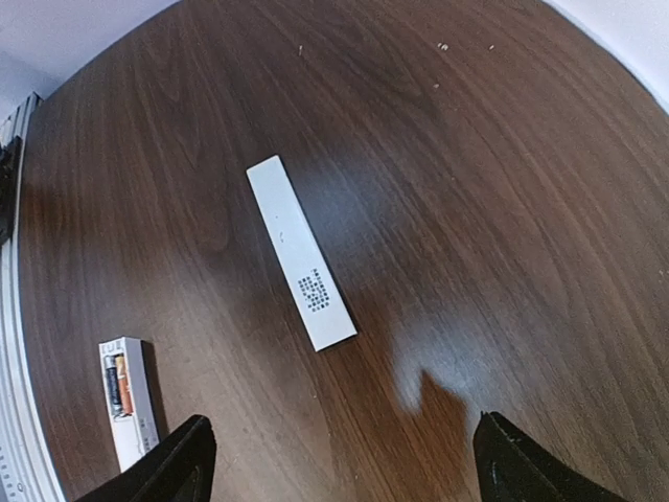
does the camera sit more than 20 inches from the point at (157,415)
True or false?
false
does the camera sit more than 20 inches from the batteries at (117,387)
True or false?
false
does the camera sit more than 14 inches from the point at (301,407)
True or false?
false
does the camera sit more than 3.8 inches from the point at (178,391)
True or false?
true
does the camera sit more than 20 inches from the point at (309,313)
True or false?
false
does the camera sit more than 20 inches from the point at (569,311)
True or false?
false
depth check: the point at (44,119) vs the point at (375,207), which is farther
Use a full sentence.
Checking the point at (44,119) against the point at (375,207), the farther from the camera turns out to be the point at (44,119).
